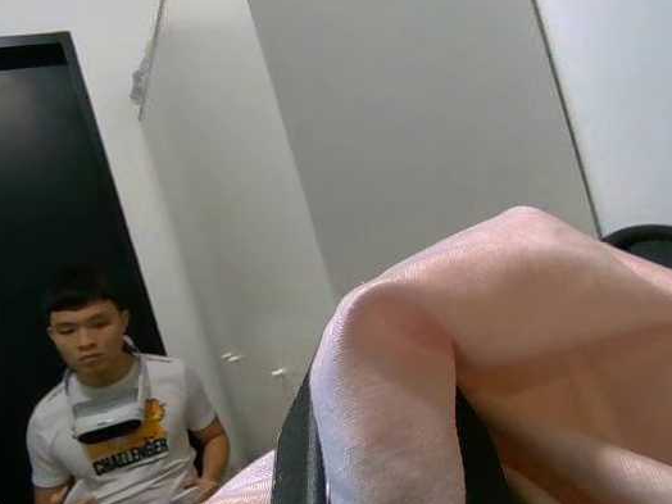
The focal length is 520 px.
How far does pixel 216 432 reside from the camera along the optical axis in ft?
4.445

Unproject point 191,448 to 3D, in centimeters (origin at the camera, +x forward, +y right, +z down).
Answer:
(131.3, -36.9, 50.2)

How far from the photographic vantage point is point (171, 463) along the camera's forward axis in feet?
4.073

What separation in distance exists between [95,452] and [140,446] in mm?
100

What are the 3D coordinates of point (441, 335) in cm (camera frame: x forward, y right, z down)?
(7.5, 1.5, 1.2)

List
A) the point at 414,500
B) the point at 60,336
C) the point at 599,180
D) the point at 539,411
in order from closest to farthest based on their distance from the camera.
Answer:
the point at 414,500
the point at 539,411
the point at 599,180
the point at 60,336

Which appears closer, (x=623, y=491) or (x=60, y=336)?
(x=623, y=491)

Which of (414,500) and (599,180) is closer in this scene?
(414,500)

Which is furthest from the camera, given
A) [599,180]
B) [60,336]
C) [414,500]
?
[60,336]

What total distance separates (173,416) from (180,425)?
0.031 metres

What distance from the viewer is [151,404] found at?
4.175 ft

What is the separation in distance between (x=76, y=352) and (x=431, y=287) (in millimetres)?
1299

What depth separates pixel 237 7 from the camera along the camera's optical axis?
76.7 cm

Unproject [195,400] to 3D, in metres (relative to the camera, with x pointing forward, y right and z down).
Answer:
(1.346, -0.367, 0.389)

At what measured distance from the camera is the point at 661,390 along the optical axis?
3.43 inches

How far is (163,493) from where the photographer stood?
1.212 metres

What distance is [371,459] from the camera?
0.197ft

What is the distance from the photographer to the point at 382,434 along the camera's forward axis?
6.2 cm

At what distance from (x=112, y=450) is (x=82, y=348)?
10.11 inches

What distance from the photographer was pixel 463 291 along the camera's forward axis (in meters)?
0.076

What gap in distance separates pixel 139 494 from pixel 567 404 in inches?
52.64

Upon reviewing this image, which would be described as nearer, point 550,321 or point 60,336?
point 550,321
